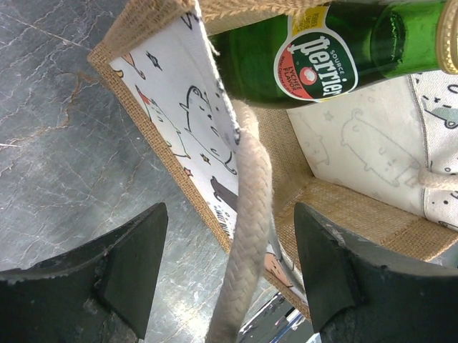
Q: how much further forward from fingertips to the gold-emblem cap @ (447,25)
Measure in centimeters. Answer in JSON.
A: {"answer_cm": 1.4}
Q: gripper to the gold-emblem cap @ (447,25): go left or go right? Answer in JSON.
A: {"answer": "right"}
